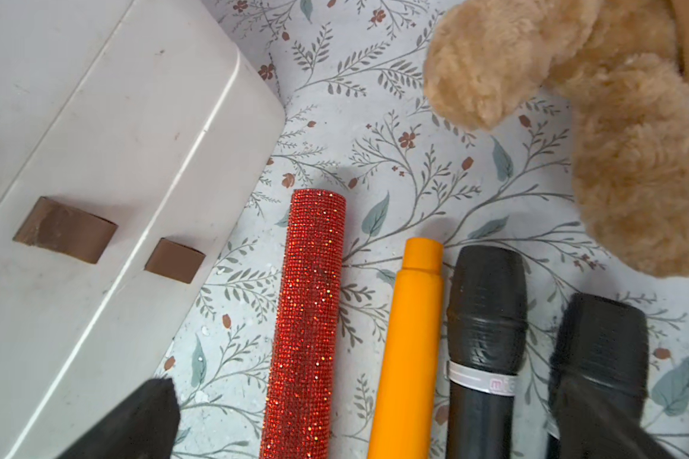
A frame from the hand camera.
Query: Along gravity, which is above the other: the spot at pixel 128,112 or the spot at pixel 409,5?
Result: the spot at pixel 128,112
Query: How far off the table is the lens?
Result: approximately 277 mm
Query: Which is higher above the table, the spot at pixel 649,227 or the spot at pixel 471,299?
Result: the spot at pixel 649,227
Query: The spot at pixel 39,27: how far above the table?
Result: approximately 179 mm
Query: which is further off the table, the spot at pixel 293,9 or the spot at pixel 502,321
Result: the spot at pixel 502,321
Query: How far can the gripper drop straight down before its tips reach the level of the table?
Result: approximately 172 mm
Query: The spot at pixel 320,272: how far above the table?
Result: approximately 34 mm
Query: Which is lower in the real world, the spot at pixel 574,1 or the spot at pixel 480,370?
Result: the spot at pixel 480,370
